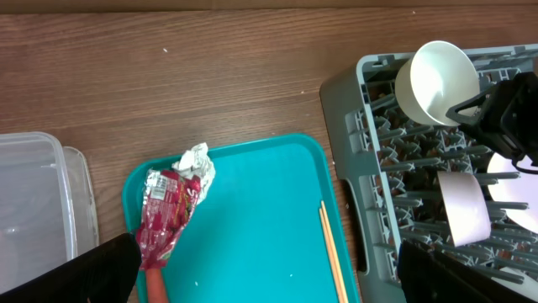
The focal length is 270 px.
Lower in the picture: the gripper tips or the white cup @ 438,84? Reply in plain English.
In the picture, the gripper tips appear lower than the white cup @ 438,84.
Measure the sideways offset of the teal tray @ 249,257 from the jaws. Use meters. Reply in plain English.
Lining my fingers up with the teal tray @ 249,257 takes a sideways move of 0.031m left.
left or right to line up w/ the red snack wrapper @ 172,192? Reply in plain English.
Compared with the jaws, the red snack wrapper @ 172,192 is off to the left.
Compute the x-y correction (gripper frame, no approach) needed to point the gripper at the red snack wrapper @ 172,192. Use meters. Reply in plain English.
The sideways and vertical offset from the gripper's axis to the red snack wrapper @ 172,192 is 0.128m left and 0.133m down.
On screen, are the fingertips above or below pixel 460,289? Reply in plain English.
The fingertips appear above pixel 460,289 in the picture.
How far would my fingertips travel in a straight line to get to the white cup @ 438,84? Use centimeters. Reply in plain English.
Measured from the fingertips, the white cup @ 438,84 is 42.3cm away.
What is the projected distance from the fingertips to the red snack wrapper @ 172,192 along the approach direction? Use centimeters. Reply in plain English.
The gripper's remaining advance to be level with the red snack wrapper @ 172,192 is 22.8cm.
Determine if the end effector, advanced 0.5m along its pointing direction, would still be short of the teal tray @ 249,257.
No
